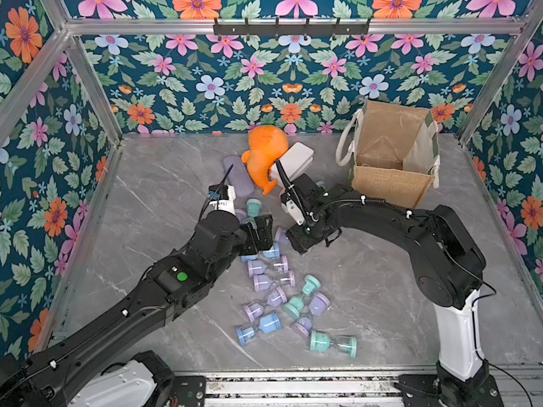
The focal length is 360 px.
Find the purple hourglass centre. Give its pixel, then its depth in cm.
(254, 310), 83.4 cm
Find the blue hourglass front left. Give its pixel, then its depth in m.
(243, 334), 0.800 m
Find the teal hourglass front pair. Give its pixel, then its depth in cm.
(318, 341), 78.9 cm
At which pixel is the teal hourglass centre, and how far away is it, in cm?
(311, 283), 88.3 cm
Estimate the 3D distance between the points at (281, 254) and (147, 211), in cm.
41.2
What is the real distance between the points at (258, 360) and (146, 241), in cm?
42.6
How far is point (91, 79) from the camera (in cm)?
106.2
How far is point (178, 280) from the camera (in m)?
0.555
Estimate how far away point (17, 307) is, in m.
0.808
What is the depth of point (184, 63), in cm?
105.4
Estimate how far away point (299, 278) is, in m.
0.904
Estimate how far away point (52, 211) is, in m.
0.935
